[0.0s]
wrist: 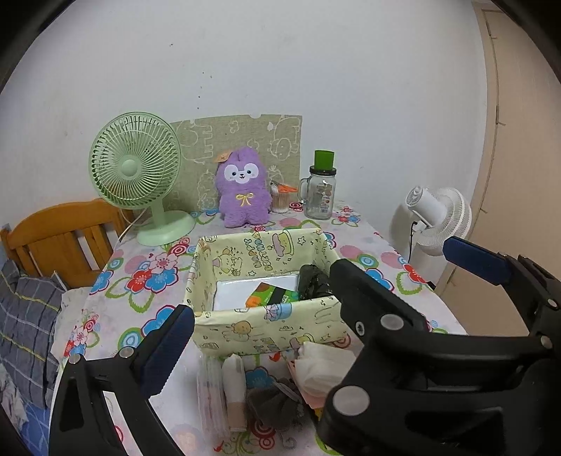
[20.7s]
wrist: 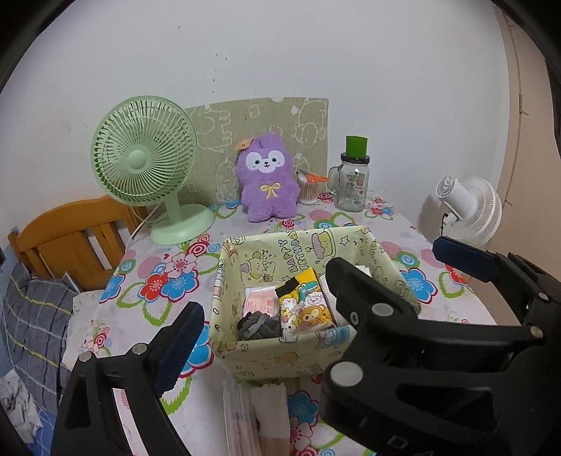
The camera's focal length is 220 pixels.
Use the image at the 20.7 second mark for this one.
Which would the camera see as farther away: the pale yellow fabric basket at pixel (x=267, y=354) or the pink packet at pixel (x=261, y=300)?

the pink packet

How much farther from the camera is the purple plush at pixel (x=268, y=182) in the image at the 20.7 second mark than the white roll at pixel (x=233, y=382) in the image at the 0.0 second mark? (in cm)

26.3 cm

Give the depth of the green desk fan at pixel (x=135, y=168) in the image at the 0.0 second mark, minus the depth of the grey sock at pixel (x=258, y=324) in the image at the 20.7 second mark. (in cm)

11.0 cm

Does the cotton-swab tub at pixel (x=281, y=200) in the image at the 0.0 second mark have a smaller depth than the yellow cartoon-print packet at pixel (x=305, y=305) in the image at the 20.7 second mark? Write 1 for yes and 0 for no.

0

